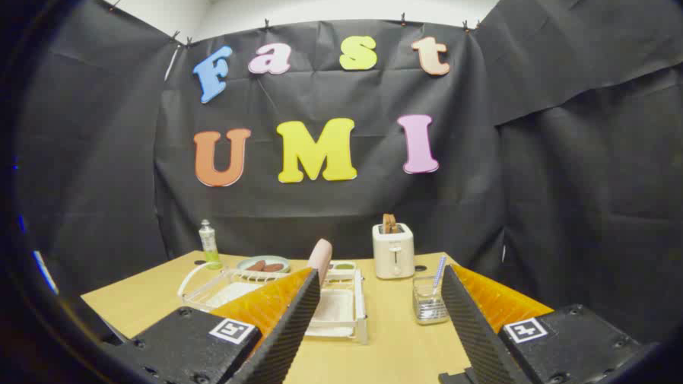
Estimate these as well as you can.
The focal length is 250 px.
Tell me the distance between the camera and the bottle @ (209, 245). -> 30.5 in
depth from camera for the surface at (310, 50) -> 40.9 in
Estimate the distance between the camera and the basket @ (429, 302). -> 16.9 in
